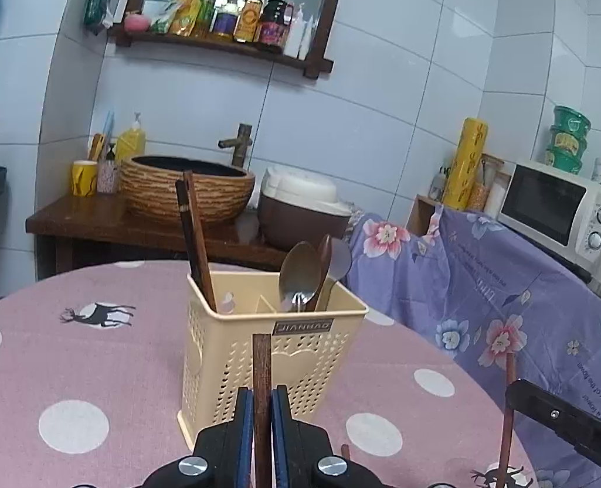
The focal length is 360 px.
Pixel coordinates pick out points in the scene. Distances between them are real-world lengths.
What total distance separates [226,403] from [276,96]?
45.04 inches

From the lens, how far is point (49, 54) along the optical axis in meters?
0.638

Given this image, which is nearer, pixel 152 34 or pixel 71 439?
pixel 71 439

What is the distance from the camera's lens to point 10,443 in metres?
0.199

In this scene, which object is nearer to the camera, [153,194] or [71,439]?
[71,439]

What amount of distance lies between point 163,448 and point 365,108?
50.78 inches

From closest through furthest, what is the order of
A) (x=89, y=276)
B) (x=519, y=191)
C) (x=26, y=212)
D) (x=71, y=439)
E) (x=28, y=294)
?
(x=71, y=439), (x=28, y=294), (x=89, y=276), (x=26, y=212), (x=519, y=191)

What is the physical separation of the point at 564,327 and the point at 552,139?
2.159 ft

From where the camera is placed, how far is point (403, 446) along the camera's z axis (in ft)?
1.143

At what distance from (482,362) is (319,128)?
942mm

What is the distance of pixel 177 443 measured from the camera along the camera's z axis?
27.6cm

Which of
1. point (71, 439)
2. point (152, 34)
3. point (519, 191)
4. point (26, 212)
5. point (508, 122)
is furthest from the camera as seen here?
point (508, 122)

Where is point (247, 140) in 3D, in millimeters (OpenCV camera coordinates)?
(-167, -346, 1156)

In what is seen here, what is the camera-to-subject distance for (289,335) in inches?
10.21

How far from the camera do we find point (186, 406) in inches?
11.48

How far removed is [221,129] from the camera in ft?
3.919

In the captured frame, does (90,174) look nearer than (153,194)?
No

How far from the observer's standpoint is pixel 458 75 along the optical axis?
130.8cm

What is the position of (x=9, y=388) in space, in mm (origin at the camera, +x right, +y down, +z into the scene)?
(-296, 135, 255)

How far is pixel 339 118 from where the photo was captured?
4.190ft

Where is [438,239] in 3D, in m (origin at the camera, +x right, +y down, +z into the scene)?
(0.489, -0.030, 1.210)

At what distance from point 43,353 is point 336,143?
118.4 centimetres

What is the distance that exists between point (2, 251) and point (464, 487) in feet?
3.746
